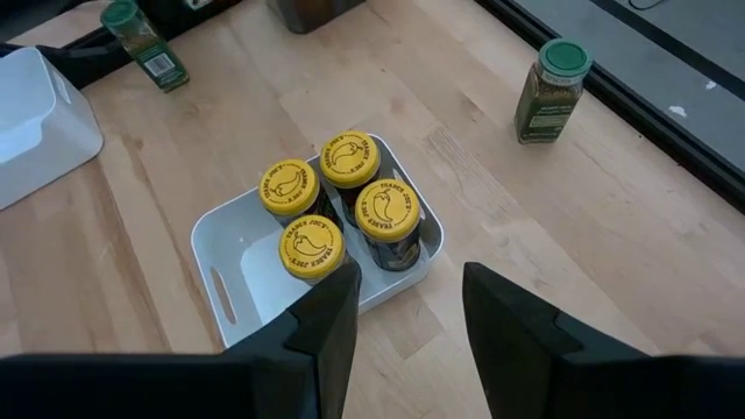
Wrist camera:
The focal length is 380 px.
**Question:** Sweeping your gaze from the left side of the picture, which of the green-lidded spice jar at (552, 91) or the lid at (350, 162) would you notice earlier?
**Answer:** The lid.

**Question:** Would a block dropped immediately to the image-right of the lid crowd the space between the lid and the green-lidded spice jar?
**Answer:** Yes.

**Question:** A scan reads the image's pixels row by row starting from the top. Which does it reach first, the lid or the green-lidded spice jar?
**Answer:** The green-lidded spice jar.

